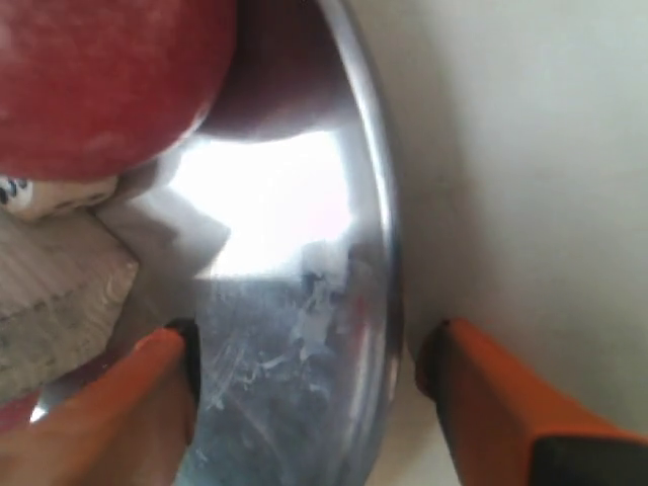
Prompt: Locate a plate and estimate the distance from the camera (cm).
Response: <274, 396>, 16 cm

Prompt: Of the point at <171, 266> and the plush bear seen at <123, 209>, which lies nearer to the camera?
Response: not in the image

